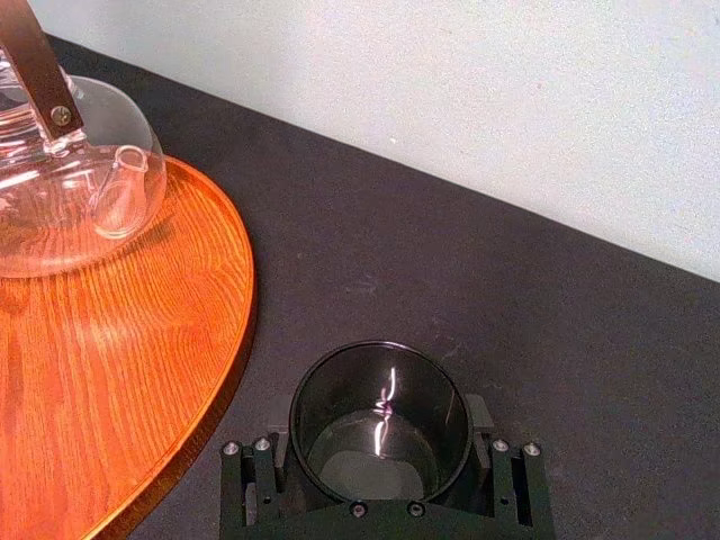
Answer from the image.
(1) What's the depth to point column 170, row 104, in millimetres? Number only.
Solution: 432
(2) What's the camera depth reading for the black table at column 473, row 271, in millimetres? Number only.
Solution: 286
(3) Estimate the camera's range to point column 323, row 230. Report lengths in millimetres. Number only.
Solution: 310
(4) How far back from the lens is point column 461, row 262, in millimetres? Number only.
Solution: 292
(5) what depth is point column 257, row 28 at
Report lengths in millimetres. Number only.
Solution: 374
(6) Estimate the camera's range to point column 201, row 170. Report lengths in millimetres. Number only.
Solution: 357
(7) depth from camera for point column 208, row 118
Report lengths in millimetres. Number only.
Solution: 414
